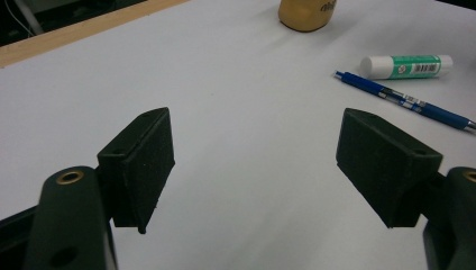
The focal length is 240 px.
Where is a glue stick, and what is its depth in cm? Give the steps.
Position in the image: (406, 65)
Edge pixels: (359, 68), (451, 65)
Span in the image = √((451 - 359)² + (68 - 65)²) = 92 px
Actual span ≈ 10.0 cm
Distance = focal length × actual span / span in the image = 240 × 10.0 / 92 = 26.1 cm
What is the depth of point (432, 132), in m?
0.233
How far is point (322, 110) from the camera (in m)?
0.248
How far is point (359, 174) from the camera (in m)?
0.096
